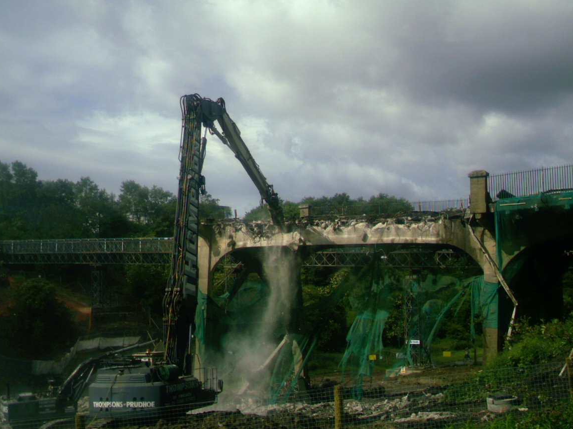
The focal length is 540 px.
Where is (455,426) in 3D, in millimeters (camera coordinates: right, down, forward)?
(2794, 3500, 8880)

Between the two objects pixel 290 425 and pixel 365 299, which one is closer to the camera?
pixel 290 425

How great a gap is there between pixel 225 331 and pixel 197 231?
621cm

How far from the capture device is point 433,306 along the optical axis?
16463mm

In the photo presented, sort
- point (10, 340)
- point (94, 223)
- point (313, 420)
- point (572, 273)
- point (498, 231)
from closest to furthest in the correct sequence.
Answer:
point (313, 420)
point (498, 231)
point (10, 340)
point (572, 273)
point (94, 223)

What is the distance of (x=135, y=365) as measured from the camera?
1277 centimetres

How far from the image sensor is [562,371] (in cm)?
865

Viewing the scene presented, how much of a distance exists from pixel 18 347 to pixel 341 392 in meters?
33.4

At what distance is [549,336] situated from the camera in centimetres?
889

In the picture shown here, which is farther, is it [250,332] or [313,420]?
[250,332]

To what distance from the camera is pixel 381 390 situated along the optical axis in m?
15.3

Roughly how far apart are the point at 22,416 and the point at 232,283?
19890mm

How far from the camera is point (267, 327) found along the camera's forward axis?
1973 cm

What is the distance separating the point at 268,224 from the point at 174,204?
5240cm

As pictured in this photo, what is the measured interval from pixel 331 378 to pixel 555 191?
16.9 metres

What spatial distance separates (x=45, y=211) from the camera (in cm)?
5031

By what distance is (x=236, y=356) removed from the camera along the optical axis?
19.8 meters

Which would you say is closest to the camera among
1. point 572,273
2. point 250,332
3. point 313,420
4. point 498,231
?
point 313,420

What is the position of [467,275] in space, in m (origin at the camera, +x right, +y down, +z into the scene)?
(6.88, 2.32, 20.32)

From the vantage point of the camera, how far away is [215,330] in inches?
802

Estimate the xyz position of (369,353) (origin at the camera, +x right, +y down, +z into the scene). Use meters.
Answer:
(2.53, 4.26, 16.42)

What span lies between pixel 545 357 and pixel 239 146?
36.7ft

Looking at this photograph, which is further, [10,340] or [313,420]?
[10,340]
